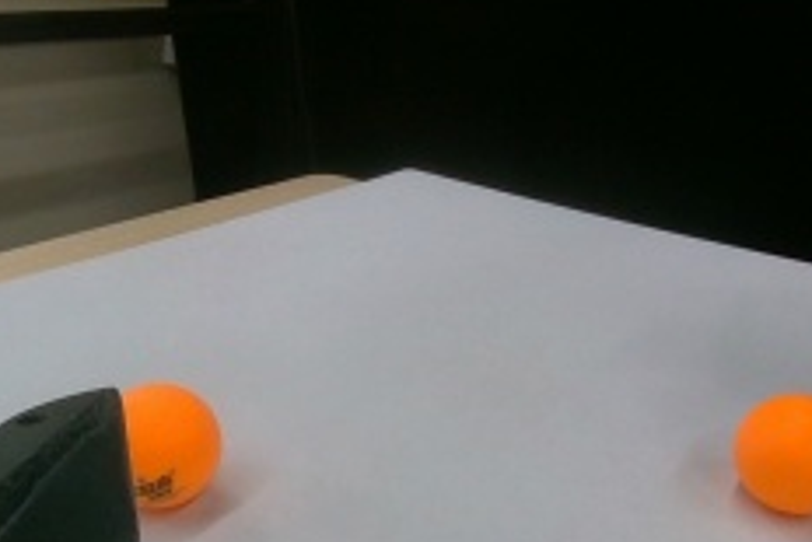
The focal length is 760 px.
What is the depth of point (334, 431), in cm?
29.5
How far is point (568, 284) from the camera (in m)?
0.434
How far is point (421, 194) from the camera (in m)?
0.582
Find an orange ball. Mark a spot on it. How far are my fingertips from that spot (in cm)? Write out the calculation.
Where the fingertips would meet: pixel (481, 417), depth ≈ 11.4 cm
Orange ball: pixel (173, 424), depth ≈ 23.6 cm
Forward = object depth − fingertip depth = 23.6 − 11.4 = 12.2 cm
Right of the fingertips ≈ -8.5 cm
Down from the fingertips ≈ 1.0 cm
Distance = √(forward² + right² + down²) = √(12.2² + (-8.5)² + 1.0²) = 14.9 cm
